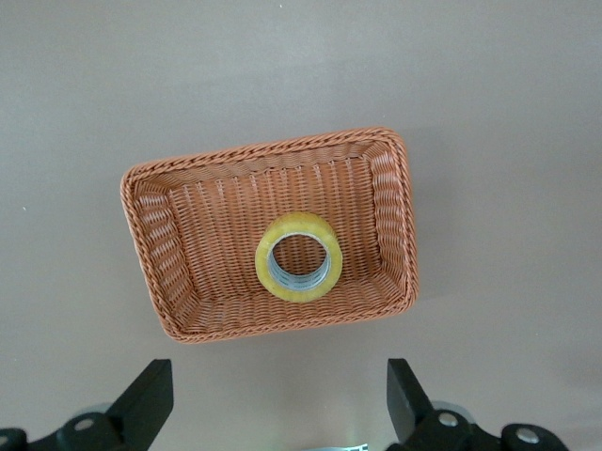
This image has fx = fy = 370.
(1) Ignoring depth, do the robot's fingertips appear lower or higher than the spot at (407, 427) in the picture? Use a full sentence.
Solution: In the picture, the robot's fingertips appear higher than the spot at (407, 427).
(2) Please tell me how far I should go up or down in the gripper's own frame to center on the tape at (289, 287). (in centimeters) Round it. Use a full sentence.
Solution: In gripper coordinates, the vertical correction needed to align with the tape at (289, 287) is 4 centimeters down.
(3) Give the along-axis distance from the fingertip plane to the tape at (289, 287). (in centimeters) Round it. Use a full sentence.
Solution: The fingertips would come level with the tape at (289, 287) after a forward move of 32 centimeters.
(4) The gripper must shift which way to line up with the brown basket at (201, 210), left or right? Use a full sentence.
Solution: The brown basket at (201, 210) lies to the gripper's left.
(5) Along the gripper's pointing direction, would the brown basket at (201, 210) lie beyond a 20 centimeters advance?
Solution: yes
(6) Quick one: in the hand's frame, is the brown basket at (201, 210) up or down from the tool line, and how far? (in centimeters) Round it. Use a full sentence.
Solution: The up/down offset of the brown basket at (201, 210) from the tool axis, in the tool frame, is 6 centimeters up.
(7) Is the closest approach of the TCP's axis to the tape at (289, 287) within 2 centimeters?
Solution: no
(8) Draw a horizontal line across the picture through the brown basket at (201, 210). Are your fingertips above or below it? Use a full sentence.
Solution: In the picture, the fingertips are below the brown basket at (201, 210).
